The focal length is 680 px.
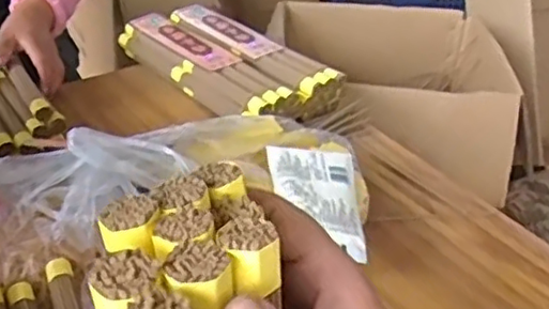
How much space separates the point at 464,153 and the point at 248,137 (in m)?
0.469

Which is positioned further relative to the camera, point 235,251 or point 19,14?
point 19,14

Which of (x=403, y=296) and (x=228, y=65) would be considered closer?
(x=403, y=296)

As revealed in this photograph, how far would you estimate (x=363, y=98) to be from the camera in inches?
42.95

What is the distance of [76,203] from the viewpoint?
637 millimetres

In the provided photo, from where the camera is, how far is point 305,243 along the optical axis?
0.957 ft

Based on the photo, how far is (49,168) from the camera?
675 millimetres

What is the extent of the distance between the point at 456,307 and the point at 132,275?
0.493 m

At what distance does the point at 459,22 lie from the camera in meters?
1.395

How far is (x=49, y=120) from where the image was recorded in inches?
31.81

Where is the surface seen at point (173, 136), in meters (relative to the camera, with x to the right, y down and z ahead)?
(-0.105, -0.019, 0.706)

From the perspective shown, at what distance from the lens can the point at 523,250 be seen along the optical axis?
72.1 centimetres

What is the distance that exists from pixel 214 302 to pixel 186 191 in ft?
0.172

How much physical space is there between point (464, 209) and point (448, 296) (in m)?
0.141

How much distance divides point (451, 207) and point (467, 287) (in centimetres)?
12.0

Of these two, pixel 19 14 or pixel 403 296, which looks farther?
pixel 19 14

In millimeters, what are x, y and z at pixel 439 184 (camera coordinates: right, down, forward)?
(195, 35, 813)

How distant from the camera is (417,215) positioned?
0.761 meters

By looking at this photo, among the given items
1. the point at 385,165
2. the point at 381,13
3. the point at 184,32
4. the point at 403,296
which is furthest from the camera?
the point at 381,13

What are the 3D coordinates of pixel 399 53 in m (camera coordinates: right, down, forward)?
(0.273, -0.220, 1.492)

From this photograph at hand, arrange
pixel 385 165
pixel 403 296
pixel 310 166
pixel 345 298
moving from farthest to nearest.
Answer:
1. pixel 385 165
2. pixel 310 166
3. pixel 403 296
4. pixel 345 298

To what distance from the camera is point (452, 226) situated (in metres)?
0.747
